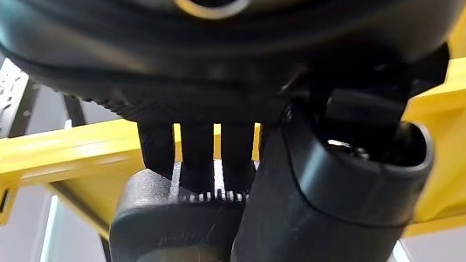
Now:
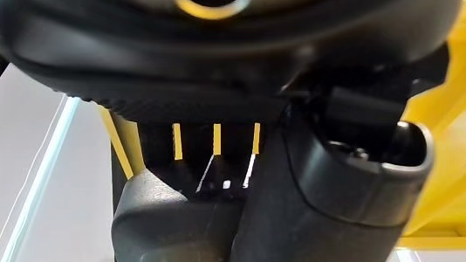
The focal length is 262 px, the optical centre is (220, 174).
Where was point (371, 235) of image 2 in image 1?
on the gripper
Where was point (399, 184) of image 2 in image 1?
on the gripper
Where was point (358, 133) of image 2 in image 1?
on the gripper
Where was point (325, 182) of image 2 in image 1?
on the gripper
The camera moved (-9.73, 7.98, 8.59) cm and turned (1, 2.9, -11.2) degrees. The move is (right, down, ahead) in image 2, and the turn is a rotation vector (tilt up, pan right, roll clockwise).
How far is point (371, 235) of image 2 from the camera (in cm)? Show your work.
In image 1: it moves with the camera, so can't triangulate
Depth by eye ≈ 6.8 cm
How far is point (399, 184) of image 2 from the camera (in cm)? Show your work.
In image 1: it moves with the camera, so can't triangulate
Depth by eye ≈ 5.9 cm
